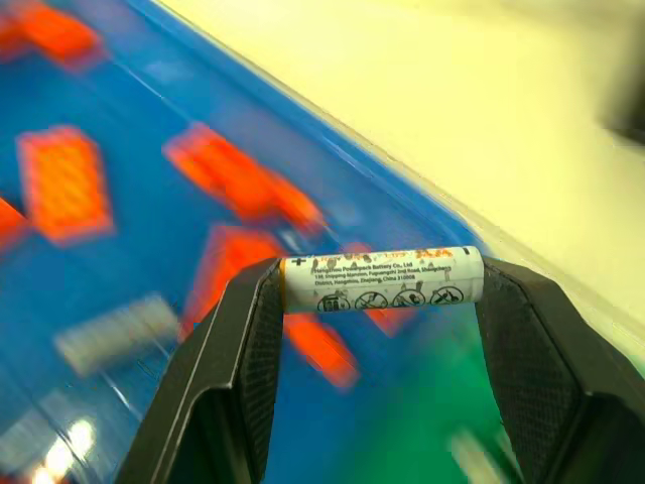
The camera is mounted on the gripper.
Input: What length does the small silver-grey cylindrical battery have?
Output: 5 centimeters.
Input: Depth reading at the small silver-grey cylindrical battery?
Output: 9 centimeters.
